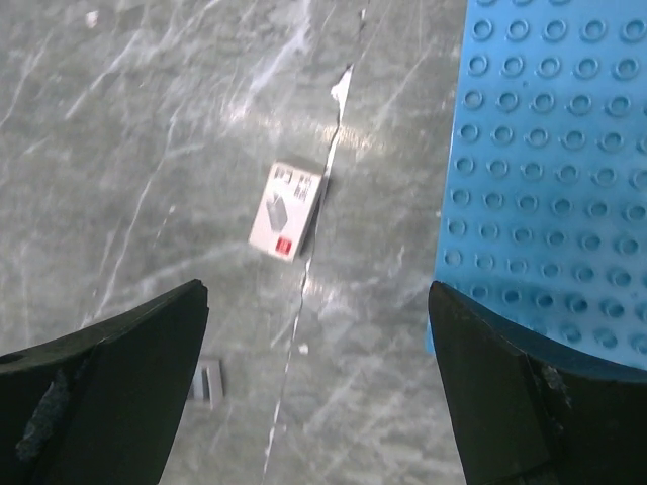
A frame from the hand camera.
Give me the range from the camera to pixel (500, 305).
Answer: 20.6 cm
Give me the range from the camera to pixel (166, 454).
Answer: 11.5 cm
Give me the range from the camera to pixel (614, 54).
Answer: 17.8 cm
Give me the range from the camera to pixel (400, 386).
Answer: 24.7 cm
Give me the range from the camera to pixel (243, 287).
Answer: 26.3 cm
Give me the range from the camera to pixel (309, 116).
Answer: 23.5 cm
